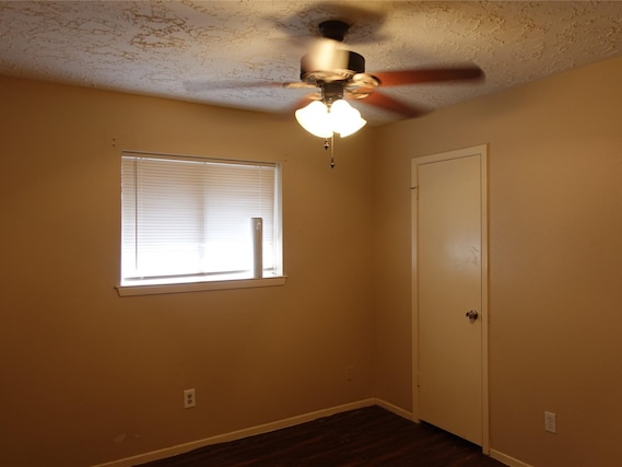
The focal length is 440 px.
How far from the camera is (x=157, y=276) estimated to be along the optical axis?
3.09m

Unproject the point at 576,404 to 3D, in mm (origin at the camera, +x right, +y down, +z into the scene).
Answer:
(1509, 969, 2509)

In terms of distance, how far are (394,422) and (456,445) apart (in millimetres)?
547

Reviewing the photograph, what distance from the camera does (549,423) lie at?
2.63 m

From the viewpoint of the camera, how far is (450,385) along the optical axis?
10.7 ft

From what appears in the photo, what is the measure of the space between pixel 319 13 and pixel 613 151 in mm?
1735

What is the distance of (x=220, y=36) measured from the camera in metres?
2.05

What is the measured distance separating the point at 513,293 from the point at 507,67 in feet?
4.54

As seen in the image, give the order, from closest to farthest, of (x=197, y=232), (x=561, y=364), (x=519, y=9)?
(x=519, y=9), (x=561, y=364), (x=197, y=232)

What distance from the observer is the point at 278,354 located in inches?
136

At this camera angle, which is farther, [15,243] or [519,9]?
[15,243]

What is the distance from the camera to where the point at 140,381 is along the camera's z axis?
2946 mm

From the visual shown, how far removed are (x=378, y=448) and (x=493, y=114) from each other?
2436 mm

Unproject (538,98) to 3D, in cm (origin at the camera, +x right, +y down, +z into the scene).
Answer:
(139, -82, 270)

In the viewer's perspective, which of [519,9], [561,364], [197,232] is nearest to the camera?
[519,9]

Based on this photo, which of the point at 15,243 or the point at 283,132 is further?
the point at 283,132

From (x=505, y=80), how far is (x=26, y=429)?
139 inches

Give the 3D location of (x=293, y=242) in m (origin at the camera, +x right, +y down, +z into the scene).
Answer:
(-0.14, 0.07, 3.53)

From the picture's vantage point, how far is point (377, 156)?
392 cm

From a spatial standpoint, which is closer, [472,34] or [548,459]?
[472,34]

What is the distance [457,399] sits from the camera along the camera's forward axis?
320 cm

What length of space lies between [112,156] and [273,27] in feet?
4.94

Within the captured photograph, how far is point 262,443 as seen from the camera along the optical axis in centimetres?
320
